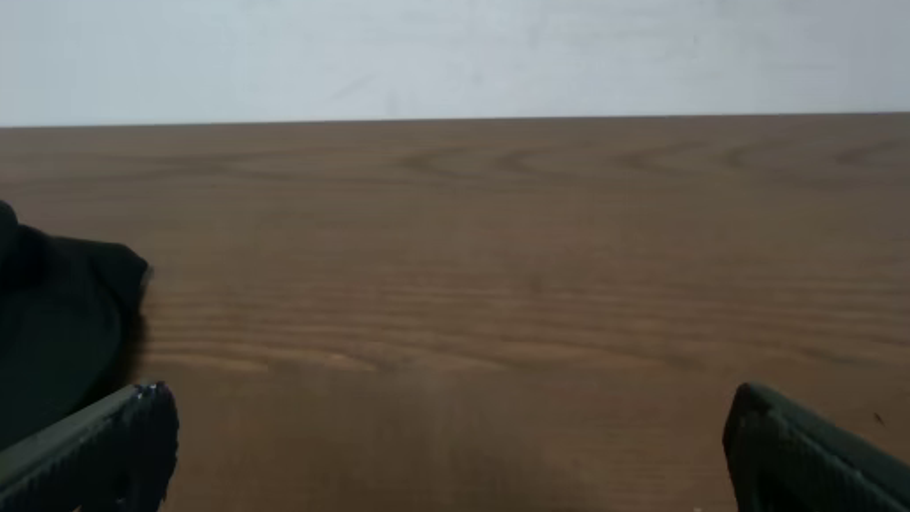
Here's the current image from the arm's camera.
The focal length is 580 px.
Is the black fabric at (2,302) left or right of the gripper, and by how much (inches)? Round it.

Around 9 inches to the left.

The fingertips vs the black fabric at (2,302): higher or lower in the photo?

In the photo, the fingertips appear lower than the black fabric at (2,302).

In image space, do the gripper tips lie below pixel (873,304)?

Yes.

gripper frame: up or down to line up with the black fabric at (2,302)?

The gripper should go down.

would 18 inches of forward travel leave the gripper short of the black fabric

No.

